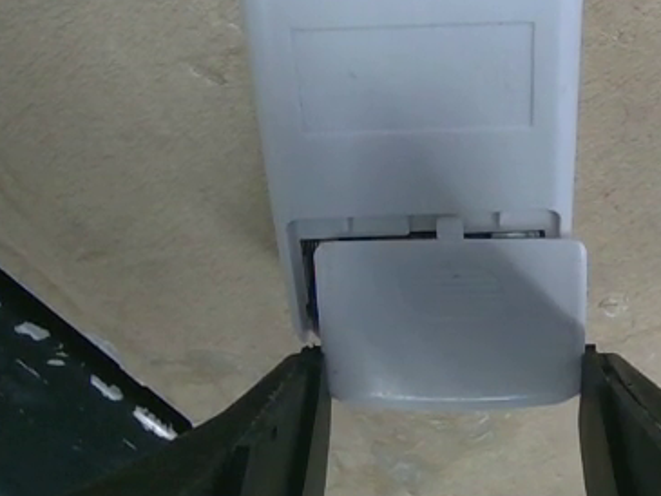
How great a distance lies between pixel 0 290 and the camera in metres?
0.178

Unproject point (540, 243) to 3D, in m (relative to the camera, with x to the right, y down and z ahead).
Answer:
(0.036, -0.001, 0.131)

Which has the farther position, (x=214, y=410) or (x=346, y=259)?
(x=346, y=259)

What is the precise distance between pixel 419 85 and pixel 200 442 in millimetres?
61

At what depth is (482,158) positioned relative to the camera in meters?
0.125

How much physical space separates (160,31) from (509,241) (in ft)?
0.233

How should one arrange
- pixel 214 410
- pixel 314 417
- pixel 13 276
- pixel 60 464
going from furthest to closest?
pixel 60 464, pixel 13 276, pixel 314 417, pixel 214 410

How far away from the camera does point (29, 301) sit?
179 mm

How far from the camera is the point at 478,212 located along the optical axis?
13.1 cm

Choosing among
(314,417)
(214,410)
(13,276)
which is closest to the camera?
(214,410)

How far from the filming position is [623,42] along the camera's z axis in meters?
0.132

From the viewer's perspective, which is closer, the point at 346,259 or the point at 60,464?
the point at 346,259

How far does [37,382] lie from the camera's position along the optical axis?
0.621ft

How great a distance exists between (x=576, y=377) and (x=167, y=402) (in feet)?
0.320

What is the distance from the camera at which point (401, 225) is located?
133mm

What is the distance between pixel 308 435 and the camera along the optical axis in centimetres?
12.6

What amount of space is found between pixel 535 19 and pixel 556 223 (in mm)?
36

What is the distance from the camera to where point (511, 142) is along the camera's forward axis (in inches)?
4.87

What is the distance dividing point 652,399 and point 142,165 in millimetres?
105

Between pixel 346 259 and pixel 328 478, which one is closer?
pixel 346 259

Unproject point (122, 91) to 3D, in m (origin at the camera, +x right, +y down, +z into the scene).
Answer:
(-0.037, -0.029, 0.150)

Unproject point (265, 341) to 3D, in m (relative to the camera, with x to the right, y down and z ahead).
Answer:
(-0.013, 0.020, 0.180)

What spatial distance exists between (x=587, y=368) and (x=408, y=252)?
0.125 feet
